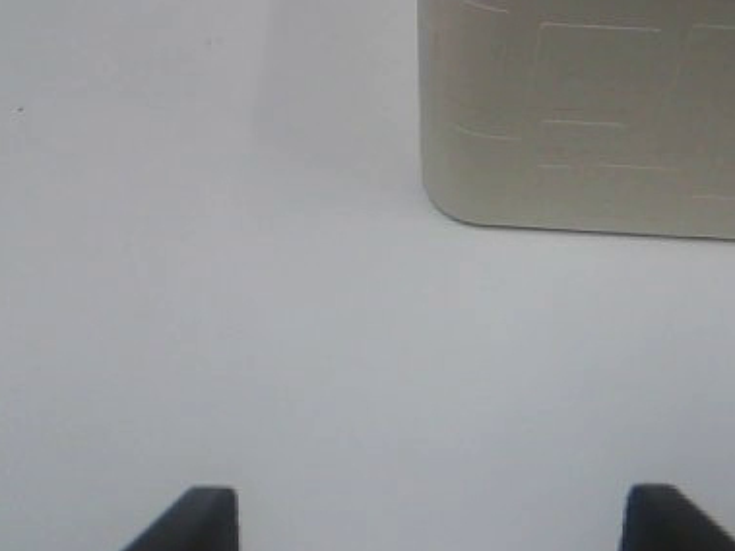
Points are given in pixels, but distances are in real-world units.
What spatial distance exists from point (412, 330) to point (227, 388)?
8.2cm

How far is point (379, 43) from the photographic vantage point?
536 mm

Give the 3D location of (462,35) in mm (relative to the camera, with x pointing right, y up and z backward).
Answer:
(35, 88, -360)

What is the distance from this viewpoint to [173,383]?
1.319 feet

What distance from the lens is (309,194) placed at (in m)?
0.467

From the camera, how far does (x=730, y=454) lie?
382mm

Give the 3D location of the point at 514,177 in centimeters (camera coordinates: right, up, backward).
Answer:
(6.4, 4.3, -41.9)

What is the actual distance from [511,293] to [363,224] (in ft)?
0.255

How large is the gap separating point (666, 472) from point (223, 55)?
0.314 metres

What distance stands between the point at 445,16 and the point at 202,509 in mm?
280

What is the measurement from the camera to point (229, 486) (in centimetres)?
37.3

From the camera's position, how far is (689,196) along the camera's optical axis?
42.1 centimetres

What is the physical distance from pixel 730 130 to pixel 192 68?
10.92 inches

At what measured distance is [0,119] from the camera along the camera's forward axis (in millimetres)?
496

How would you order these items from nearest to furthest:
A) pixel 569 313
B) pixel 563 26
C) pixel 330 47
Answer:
pixel 563 26
pixel 569 313
pixel 330 47

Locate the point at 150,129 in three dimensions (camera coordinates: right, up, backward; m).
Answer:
(-0.107, 0.072, -0.493)

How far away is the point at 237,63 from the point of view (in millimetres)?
524

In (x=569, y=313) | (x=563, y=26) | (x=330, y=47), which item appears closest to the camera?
(x=563, y=26)

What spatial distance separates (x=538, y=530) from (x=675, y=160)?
0.536 ft

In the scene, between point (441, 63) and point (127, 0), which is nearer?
point (441, 63)

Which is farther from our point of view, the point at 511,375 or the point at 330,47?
the point at 330,47

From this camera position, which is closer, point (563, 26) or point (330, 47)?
point (563, 26)

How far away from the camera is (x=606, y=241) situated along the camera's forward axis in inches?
17.66
